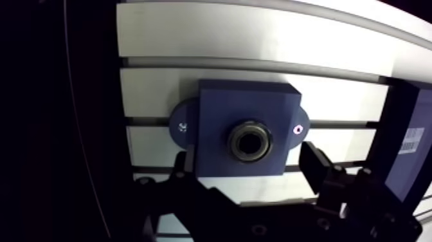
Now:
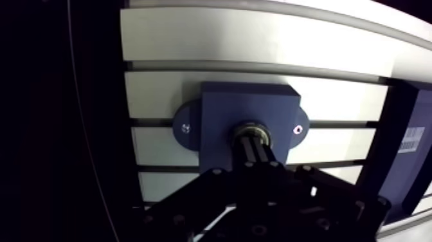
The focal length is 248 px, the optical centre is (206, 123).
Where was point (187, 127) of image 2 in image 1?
[184, 126]
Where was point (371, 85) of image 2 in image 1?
[371, 85]
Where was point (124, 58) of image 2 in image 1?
[119, 55]
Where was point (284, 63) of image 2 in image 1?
[284, 61]
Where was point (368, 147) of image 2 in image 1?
[368, 147]
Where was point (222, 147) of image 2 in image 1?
[220, 147]
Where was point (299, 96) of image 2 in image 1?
[300, 95]
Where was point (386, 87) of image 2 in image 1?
[387, 86]
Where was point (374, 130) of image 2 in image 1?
[374, 130]
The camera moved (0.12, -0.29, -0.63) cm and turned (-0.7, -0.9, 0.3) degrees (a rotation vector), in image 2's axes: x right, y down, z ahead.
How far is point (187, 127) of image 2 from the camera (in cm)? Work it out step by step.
Match in image 1: (184, 126)
Lens distortion: small
Corrected for the turn = (184, 126) rotated by (0.7, 0.9, -0.3) degrees = (188, 123)
Disparity in y = 123 - 127 = -4 px, too small to triangulate
Estimated depth ≈ 19.9 cm
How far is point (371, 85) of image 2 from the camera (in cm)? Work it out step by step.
Match in image 1: (371, 85)
Lens distortion: too large to triangulate
Estimated depth ≈ 20.1 cm
